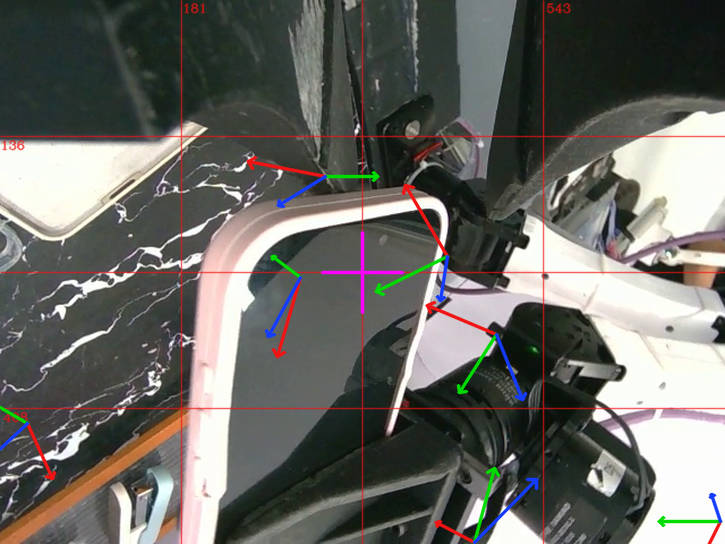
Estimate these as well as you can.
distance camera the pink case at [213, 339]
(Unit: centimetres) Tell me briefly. The pink case at [213, 339] sits about 10.0 centimetres away.
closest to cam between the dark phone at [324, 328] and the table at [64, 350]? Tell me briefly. That would be the dark phone.
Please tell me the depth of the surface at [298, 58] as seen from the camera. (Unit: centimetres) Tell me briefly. That's 6.8 centimetres.
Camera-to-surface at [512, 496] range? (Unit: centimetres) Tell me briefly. 24.0 centimetres or so.
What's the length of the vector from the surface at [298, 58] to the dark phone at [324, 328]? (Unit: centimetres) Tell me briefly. I get 7.0 centimetres.
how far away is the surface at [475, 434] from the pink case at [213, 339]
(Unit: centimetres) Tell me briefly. The distance is about 16.2 centimetres.
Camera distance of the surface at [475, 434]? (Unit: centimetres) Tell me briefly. The surface at [475, 434] sits about 22.5 centimetres away.
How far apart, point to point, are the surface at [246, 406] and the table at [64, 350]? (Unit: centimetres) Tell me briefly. roughly 32.5 centimetres
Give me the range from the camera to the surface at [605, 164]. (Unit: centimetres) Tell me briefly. Depth: 90.8 centimetres.
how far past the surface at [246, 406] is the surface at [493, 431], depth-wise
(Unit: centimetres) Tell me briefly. Estimated 12.3 centimetres.
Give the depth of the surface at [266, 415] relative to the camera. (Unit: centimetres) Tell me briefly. I'd estimate 11.9 centimetres.
